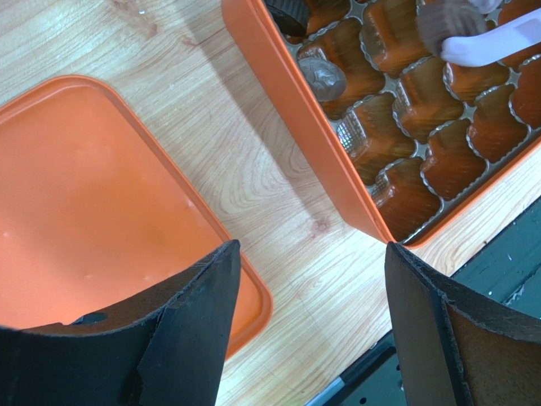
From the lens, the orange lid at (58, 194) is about 193 millimetres away.
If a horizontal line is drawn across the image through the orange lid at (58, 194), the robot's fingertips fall below it.
